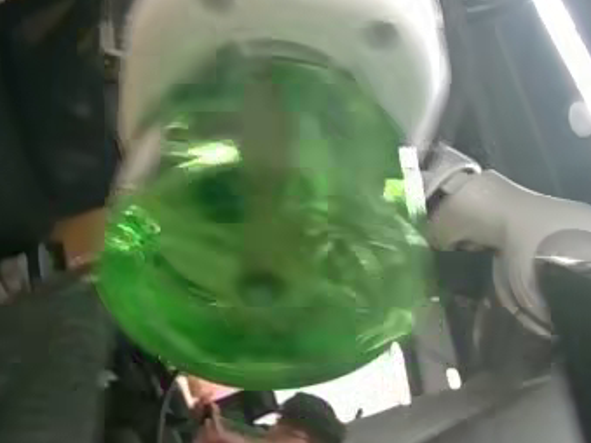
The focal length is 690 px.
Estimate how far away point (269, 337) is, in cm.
9.4
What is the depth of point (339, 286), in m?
0.10
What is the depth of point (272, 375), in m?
0.10
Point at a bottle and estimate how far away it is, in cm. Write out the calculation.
Position in the image: (262, 265)
Edges: (238, 385), (310, 56)
Apparent size = √((310 - 238)² + (385 - 56)²) = 337 px
Real size ≈ 5.0 cm
Depth = focal length · real size / apparent size = 690 · 5.0 / 337 = 10.2 cm
